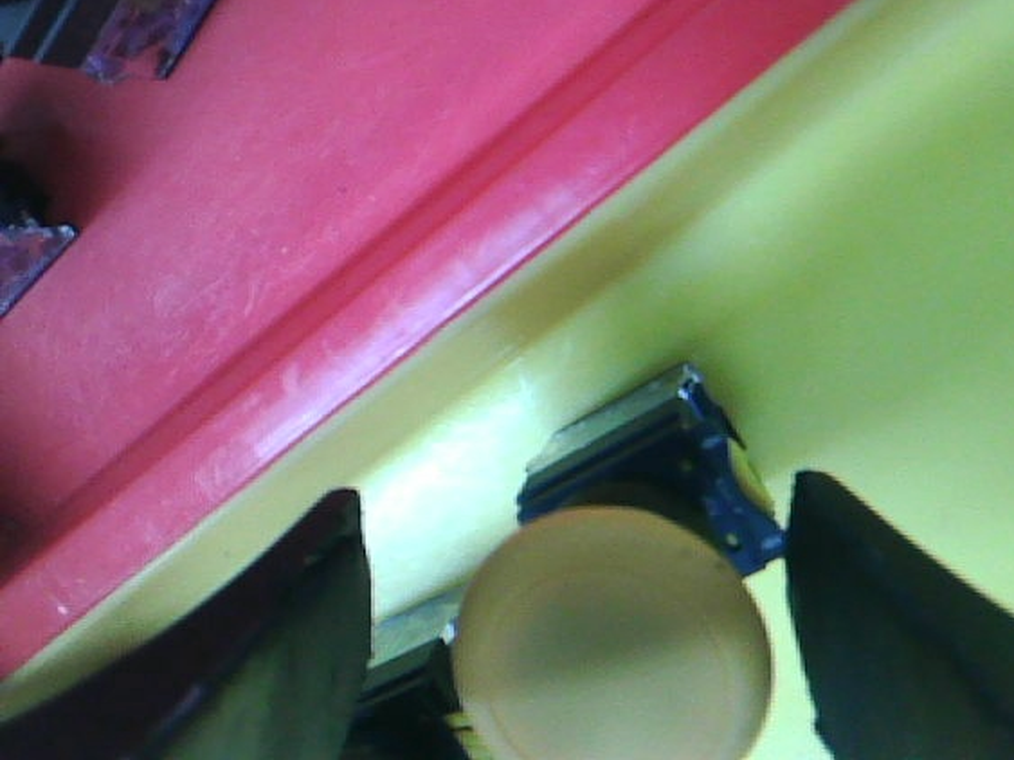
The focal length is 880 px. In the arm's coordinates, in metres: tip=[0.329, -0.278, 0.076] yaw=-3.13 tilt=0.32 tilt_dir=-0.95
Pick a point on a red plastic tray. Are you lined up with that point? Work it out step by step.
Red plastic tray: pixel (422, 80)
Where the gripper would land: (588, 548)
Offset right in the image: about -0.038 m
Offset up in the image: about 0.070 m
Image right, in the arm's axes = (cos(yaw), sin(yaw)) = (cos(-3.13), sin(-3.13)) = (-1.000, -0.012)
Image up, in the arm's axes = (-sin(yaw), cos(yaw)) = (0.012, -1.000)
Move = offset right * image right + offset up * image up = -0.038 * (-1.000, -0.012) + 0.070 * (0.012, -1.000) = (0.039, -0.070) m
Goal = tip + move = (0.329, -0.278) + (0.039, -0.070) = (0.368, -0.348) m
Distance to move = sqrt(0.039^2 + (-0.070)^2) = 0.080 m
Lined up (within 0.02 m)? 0.080 >= 0.02, so no
